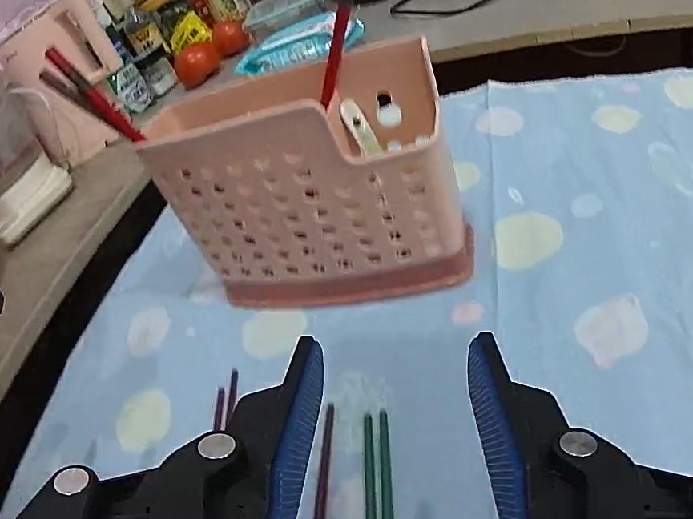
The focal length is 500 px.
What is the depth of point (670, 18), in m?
0.486
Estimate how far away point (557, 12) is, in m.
0.566
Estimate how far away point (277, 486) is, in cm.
7.2
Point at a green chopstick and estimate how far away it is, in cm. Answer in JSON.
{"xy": [372, 472], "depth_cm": 23.3}
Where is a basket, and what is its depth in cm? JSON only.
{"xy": [296, 219], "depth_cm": 29.4}
